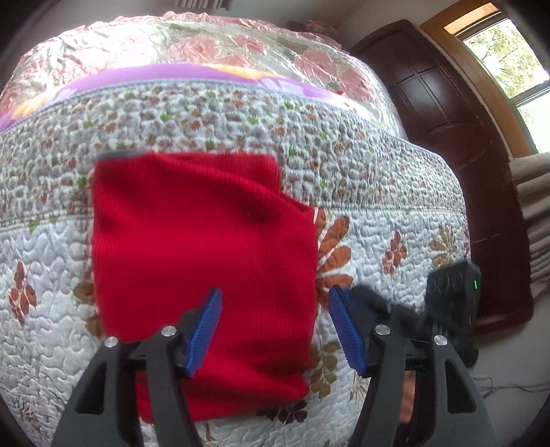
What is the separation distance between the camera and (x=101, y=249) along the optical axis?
5.24 inches

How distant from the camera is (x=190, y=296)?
16.3 centimetres

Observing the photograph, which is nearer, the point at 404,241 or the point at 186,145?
the point at 186,145

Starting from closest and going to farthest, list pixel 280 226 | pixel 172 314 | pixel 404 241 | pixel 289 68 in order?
pixel 172 314 < pixel 280 226 < pixel 404 241 < pixel 289 68

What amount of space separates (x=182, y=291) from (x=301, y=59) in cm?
100.7

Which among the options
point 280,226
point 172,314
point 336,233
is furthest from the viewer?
point 336,233

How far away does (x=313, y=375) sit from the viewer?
24.1 cm

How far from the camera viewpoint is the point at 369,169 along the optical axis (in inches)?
12.05

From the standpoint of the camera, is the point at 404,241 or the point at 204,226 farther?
the point at 404,241

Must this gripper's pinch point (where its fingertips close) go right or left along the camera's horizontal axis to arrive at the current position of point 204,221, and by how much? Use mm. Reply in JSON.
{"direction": "left", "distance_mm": 65}

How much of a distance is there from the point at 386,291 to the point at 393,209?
15.3 cm

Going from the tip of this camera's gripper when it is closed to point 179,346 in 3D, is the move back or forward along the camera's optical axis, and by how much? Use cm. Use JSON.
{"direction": "back", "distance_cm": 6.0}

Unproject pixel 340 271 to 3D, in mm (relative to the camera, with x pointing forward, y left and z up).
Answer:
(284, -92, -54)

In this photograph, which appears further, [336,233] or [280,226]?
[336,233]

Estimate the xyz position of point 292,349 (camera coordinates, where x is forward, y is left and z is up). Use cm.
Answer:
(19.2, -1.8, -11.8)

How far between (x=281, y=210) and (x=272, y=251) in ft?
0.139

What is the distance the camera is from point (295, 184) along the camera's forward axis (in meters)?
0.258

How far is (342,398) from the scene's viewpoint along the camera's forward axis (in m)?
0.248

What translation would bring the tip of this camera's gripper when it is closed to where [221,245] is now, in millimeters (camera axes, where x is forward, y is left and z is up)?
(56, 48, 24)

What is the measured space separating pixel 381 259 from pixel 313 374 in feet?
0.732

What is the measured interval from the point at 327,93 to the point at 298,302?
325 mm

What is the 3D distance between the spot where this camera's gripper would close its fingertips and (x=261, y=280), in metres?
0.065

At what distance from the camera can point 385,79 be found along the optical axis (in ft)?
2.739

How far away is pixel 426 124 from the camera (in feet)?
2.395

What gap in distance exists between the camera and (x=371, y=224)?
329mm

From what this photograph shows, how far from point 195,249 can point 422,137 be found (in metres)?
1.098

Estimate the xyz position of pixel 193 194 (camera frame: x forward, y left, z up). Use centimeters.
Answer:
(18.3, 7.6, 3.6)
